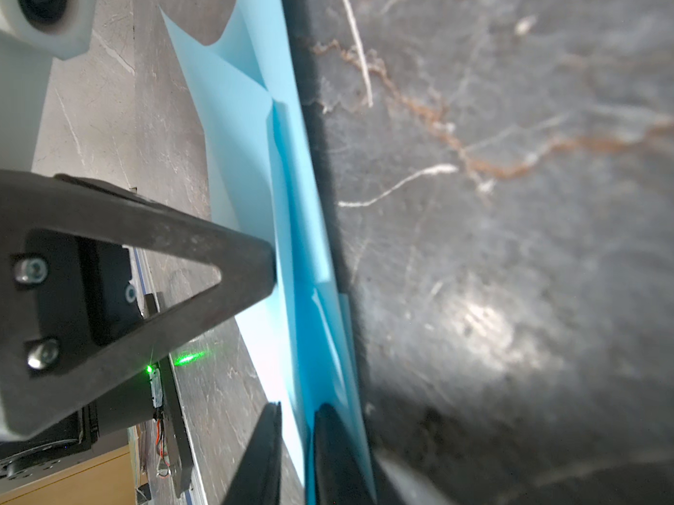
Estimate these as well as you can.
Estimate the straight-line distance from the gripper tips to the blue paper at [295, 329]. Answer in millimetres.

24 millimeters

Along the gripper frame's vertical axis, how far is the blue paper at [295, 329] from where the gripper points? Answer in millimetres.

up: 21 millimeters

